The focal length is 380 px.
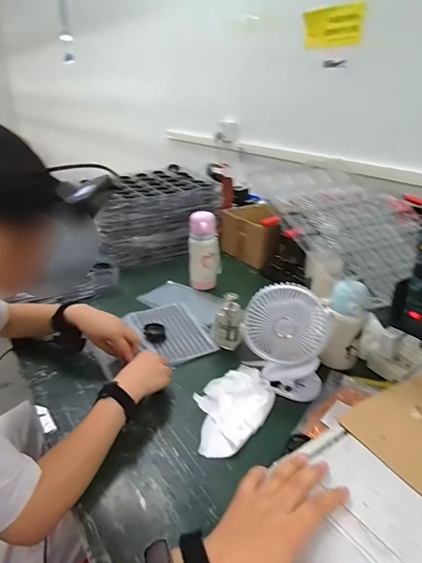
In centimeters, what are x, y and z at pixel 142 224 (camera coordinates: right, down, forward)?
(-21.7, -17.9, 120.5)

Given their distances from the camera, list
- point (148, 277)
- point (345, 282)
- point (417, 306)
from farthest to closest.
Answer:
point (148, 277)
point (345, 282)
point (417, 306)

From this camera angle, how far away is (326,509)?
1.182 feet

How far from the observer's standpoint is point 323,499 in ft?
1.202

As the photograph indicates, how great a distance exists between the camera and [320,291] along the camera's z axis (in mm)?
922

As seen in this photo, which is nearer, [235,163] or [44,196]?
[44,196]

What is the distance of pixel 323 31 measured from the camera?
1269mm

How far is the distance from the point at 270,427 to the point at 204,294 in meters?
0.570

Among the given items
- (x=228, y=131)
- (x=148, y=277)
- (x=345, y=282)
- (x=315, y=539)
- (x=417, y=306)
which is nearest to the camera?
(x=315, y=539)

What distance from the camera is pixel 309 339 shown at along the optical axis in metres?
0.687

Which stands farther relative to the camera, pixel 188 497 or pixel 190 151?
pixel 190 151

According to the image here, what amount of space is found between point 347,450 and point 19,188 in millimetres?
501

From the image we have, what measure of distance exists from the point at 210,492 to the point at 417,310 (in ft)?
1.459

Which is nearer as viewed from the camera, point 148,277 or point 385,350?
point 385,350

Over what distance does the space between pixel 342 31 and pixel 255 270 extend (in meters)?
0.838

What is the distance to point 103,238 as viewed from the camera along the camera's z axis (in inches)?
44.47

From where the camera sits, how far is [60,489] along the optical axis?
1.573 feet

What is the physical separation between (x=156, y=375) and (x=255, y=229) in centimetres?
66.2

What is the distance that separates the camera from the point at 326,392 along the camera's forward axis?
0.706 metres

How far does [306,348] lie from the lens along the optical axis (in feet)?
2.264

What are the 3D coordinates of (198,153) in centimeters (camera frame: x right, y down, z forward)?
(-6.1, -62.1, 185.0)

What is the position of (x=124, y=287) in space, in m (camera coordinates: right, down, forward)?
(-0.290, 0.022, 1.278)

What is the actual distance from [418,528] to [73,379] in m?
0.597
